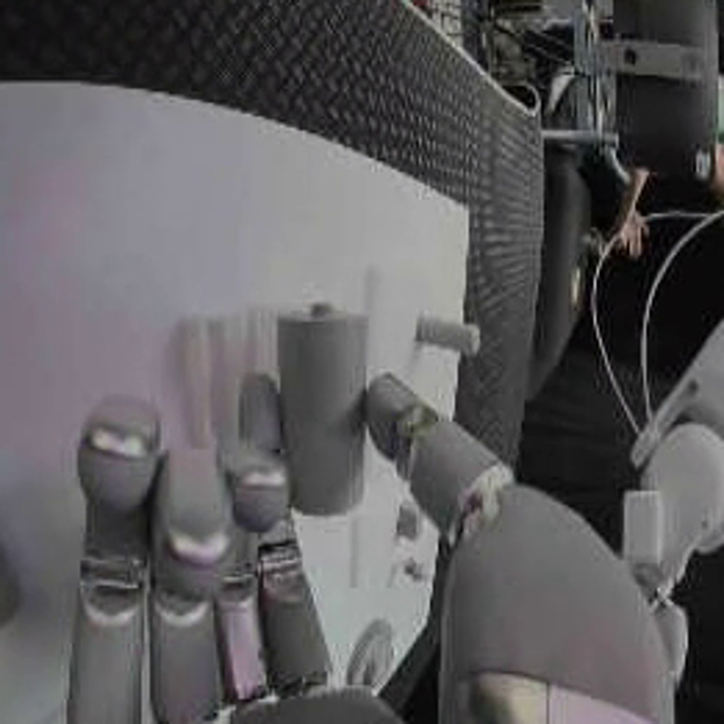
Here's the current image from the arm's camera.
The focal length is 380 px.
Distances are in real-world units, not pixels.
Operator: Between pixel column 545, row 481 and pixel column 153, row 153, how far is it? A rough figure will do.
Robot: 170 cm
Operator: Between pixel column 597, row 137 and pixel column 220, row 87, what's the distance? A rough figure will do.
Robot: 112 cm
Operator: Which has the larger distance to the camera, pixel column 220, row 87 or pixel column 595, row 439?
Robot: Pixel column 595, row 439
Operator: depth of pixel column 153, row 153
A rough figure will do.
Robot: 11 cm
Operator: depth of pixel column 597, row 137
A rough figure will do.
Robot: 90 cm
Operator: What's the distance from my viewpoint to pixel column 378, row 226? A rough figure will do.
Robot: 21 cm
